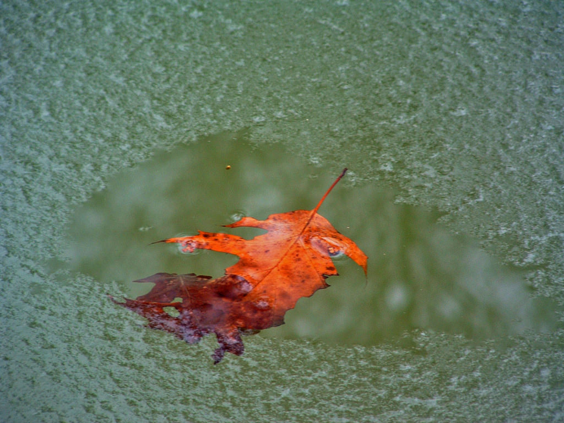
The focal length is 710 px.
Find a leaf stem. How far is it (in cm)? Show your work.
Position in the image: (329, 191)
Edge pixels: (312, 215), (346, 168)
Size in pixels = √((346 − 312)² + (215 − 168)²) = 58 px
Actual size ≈ 2.3 cm
Distance from the camera = focal length × actual size ÷ size in pixels = 710 × 2.3 ÷ 58 = 28.2 cm
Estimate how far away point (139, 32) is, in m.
0.358
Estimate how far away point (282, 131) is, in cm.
31.5
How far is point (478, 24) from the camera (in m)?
0.358
